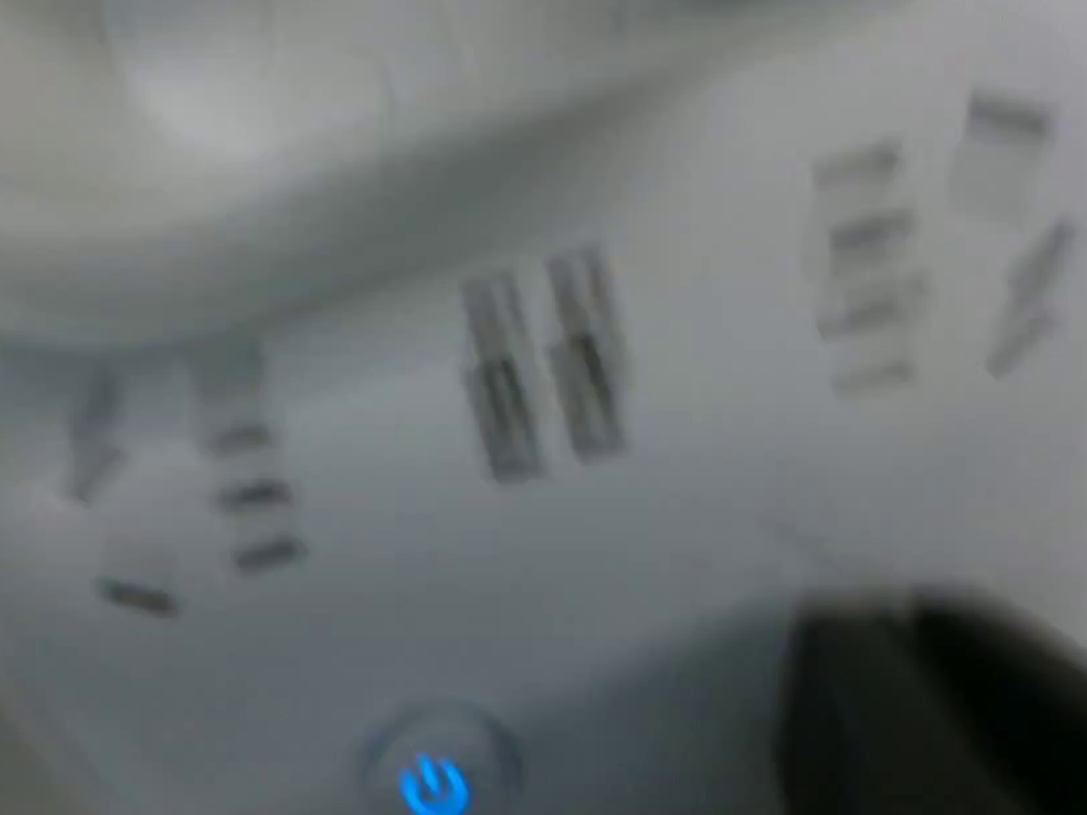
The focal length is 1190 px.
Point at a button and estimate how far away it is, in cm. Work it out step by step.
Pixel: (440, 776)
Edges: (363, 786), (517, 754)
Size in pixels = √((517 − 363)² + (786 − 754)²) = 157 px
Actual size ≈ 1.6 cm
Depth = focal length × actual size / size in pixels = 1190 × 1.6 / 157 = 12.1 cm
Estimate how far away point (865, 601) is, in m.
0.12
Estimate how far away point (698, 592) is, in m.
0.12
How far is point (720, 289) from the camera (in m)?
0.12
